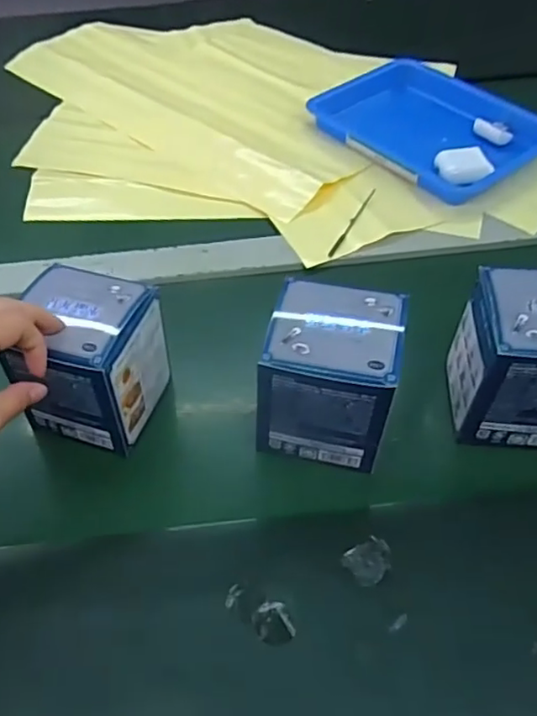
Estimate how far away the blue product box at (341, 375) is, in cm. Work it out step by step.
Edges: (349, 287), (312, 461)
True span ≈ 11.7 cm
Apparent span = √((349 - 312)² + (461 - 287)²) = 178 px
Focal length ≈ 590 px
Distance = focal length × true span / apparent span = 590 × 11.7 / 178 = 38.8 cm
